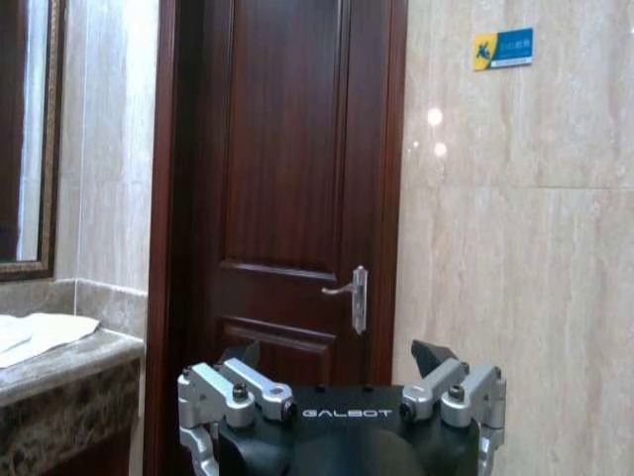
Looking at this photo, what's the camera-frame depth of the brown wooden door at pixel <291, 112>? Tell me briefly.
It's roughly 103.6 centimeters from the lens.
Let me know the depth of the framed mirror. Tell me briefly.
The framed mirror sits about 133.4 centimeters away.
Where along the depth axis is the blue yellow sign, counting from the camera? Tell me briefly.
It's 74.1 centimeters away.
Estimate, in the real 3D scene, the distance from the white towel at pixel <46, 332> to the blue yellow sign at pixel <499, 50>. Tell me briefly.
Straight line: 140.4 centimeters.
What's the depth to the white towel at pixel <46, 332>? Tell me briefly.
About 99.4 centimeters.
